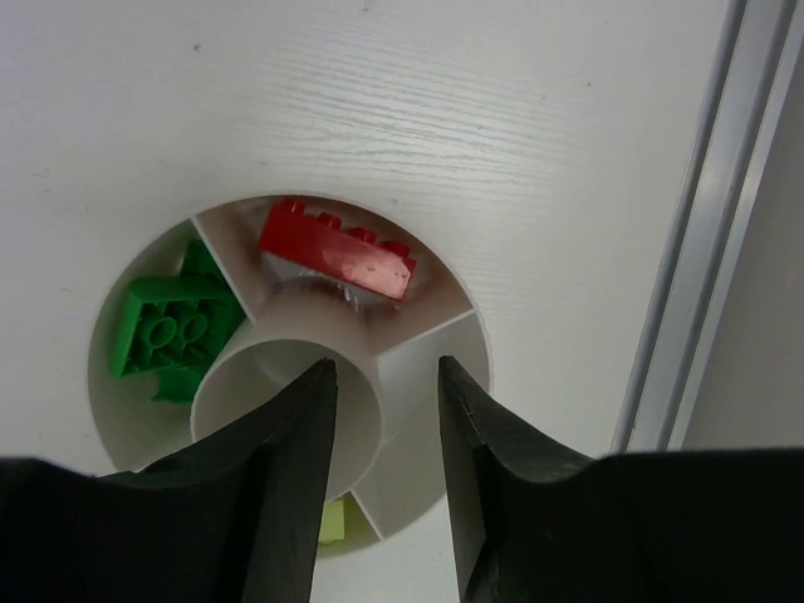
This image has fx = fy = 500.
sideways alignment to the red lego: 14 mm left
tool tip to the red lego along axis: 60 mm
